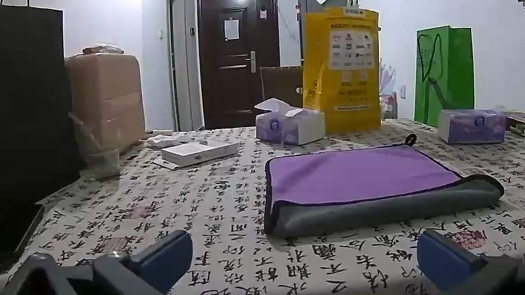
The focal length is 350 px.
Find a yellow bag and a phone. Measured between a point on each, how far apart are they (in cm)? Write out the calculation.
Yellow bag: at (340, 73), depth ≈ 80.3 cm
Phone: at (17, 233), depth ≈ 31.5 cm
Difference across the image ≈ 51.2 cm
Depth difference = 80.3 - 31.5 = 48.8 cm
Distance = sqrt(difference across the image^2 + depth difference^2) = sqrt(51.2^2 + 48.8^2) = 70.7 cm
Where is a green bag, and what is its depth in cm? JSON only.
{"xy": [445, 49], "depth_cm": 81.7}
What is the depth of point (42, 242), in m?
0.317
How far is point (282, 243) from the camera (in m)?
0.340
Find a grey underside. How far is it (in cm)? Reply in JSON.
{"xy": [298, 220], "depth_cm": 35.9}
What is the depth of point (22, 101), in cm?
41.1
